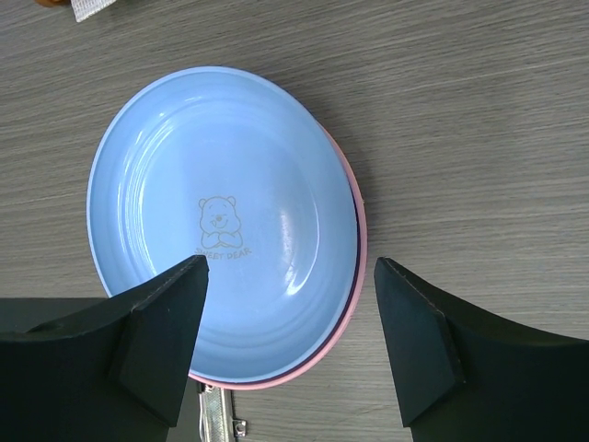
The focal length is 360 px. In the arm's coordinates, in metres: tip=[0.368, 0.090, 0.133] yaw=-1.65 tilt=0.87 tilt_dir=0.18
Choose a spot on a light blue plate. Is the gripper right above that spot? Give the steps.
Light blue plate: pixel (213, 166)
Where the gripper would land: (325, 245)
Gap right in the picture ≈ -0.077 m
Gap up in the picture ≈ 0.050 m
Picture right, in the arm's axes = (cos(yaw), sin(yaw)) = (cos(-1.65), sin(-1.65)) = (-0.079, -0.997)
Picture up, in the arm's axes = (-sin(yaw), cos(yaw)) = (0.997, -0.079)
Move = gap right · picture right + gap up · picture up = -0.077 · (-0.079, -0.997) + 0.050 · (0.997, -0.079) = (0.056, 0.073) m
New position = tip + move = (0.368, 0.090) + (0.056, 0.073) = (0.424, 0.163) m
Length of the move = √(0.056² + 0.073²) = 0.092 m
Lined up (within 0.02 m)? 0.092 ≥ 0.02, so no
